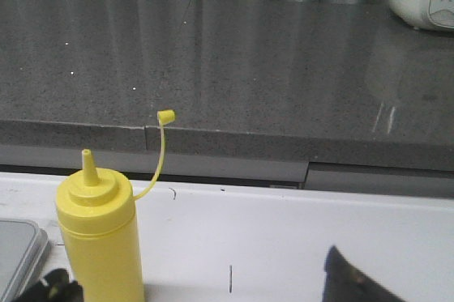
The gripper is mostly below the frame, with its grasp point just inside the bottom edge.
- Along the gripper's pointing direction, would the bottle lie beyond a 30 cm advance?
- No.
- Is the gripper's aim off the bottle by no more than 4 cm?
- No.
